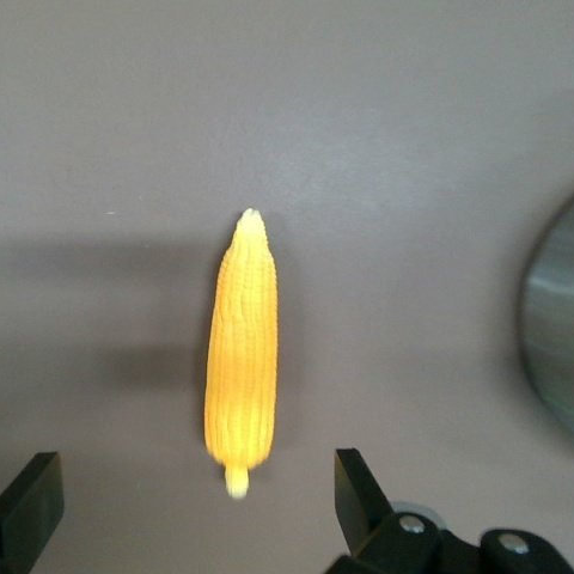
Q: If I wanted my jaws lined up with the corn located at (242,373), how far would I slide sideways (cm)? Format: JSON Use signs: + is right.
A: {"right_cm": 2.0}
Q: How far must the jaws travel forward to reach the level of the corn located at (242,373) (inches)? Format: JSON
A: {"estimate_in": 5.4}
